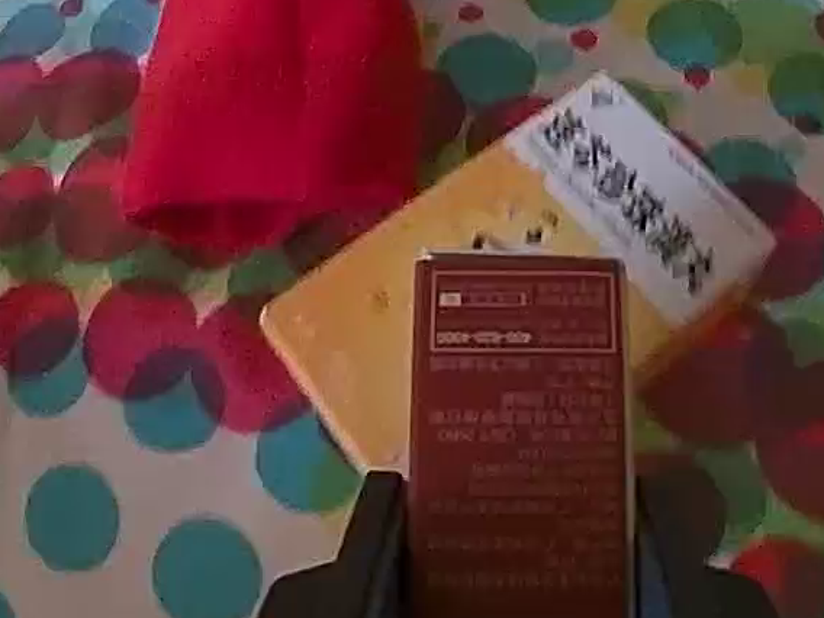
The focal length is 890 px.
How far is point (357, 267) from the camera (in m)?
0.16
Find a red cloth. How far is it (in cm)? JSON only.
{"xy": [276, 112], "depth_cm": 17.0}
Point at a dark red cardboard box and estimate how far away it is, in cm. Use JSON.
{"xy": [517, 347], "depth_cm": 11.0}
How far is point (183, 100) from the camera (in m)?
0.17
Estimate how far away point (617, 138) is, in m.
0.17
